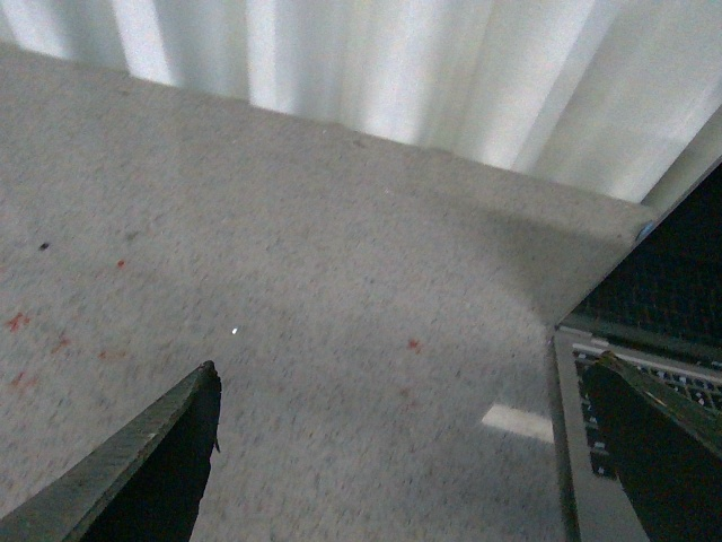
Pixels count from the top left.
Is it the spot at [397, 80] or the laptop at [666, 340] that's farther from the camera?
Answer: the spot at [397, 80]
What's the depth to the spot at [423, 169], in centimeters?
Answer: approximately 52.7 cm
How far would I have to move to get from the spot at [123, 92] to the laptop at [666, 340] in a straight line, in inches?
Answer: approximately 24.2 in
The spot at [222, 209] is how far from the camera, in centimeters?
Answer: approximately 42.0 cm
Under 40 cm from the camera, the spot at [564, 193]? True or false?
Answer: false
